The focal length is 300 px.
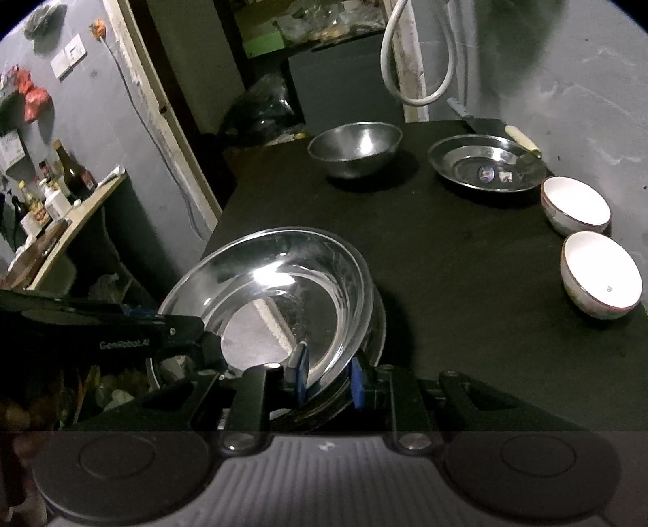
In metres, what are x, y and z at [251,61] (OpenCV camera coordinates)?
(-0.495, -1.426, 1.563)

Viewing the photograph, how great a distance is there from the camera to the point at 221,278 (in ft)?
0.78

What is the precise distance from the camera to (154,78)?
690mm

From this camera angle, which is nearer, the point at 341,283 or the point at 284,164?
the point at 341,283

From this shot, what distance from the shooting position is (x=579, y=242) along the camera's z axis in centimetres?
19.3

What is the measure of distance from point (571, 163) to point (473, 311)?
26.4 cm

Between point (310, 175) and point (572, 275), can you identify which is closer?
point (572, 275)

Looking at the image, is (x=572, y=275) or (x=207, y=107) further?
(x=207, y=107)

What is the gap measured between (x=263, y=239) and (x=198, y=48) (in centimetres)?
185.4

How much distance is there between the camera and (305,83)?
93.5cm

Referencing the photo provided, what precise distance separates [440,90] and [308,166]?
40.8 centimetres

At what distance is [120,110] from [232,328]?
99.1cm

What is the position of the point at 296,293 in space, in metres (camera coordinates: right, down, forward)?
(-0.023, 0.012, 0.221)

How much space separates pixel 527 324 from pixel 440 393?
17.6cm

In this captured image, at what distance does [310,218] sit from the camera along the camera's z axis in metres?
0.35

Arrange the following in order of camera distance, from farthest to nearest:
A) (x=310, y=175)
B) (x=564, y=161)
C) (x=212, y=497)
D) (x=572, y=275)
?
(x=310, y=175) > (x=564, y=161) > (x=572, y=275) > (x=212, y=497)

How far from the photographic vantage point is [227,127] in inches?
62.59

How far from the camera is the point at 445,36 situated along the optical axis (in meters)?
0.50

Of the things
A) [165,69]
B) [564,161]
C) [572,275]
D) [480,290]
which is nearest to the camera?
[572,275]

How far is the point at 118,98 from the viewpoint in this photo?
0.68m

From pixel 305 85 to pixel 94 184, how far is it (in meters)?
0.92

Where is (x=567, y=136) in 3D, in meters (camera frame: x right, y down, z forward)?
(0.306, -0.180, 0.258)

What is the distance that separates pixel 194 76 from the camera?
134.3 cm
